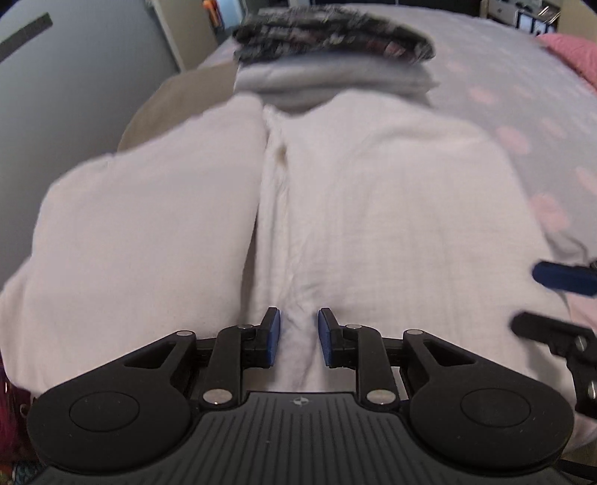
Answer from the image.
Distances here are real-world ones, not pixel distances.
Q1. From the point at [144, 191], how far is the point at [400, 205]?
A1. ~18.8cm

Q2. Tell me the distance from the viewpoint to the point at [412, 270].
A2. Looks like 16.3cm.

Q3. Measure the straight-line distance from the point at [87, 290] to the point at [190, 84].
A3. Close to 46.0cm.

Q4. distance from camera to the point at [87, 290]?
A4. I'd estimate 13.2cm.

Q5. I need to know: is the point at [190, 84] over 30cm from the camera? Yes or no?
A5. Yes

